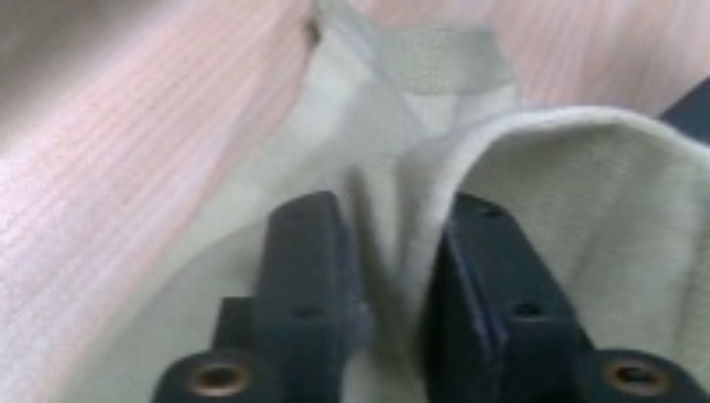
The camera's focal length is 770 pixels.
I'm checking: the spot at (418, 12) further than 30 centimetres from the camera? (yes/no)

no

